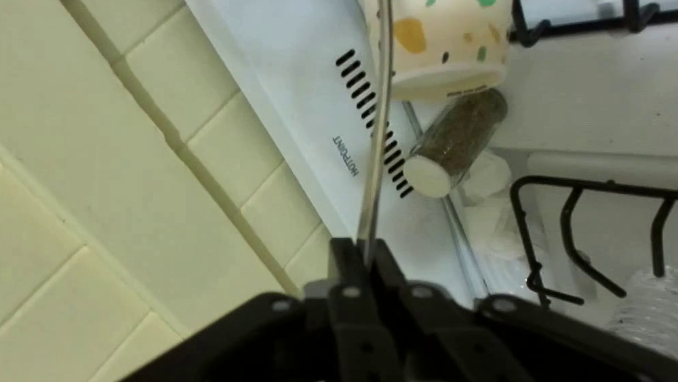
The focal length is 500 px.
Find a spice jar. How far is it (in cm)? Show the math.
Position in the image: (455, 138)
Edge pixels: (416, 190), (496, 89)
Apparent size = √((496 - 416)² + (190 - 89)²) = 129 px
Real size ≈ 9.6 cm
Distance = focal length × real size / apparent size = 500 × 9.6 / 129 = 37.2 cm
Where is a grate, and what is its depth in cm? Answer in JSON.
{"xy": [353, 76], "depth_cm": 40.6}
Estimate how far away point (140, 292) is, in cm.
39.8
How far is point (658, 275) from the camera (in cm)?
37.7
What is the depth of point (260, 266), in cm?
46.1
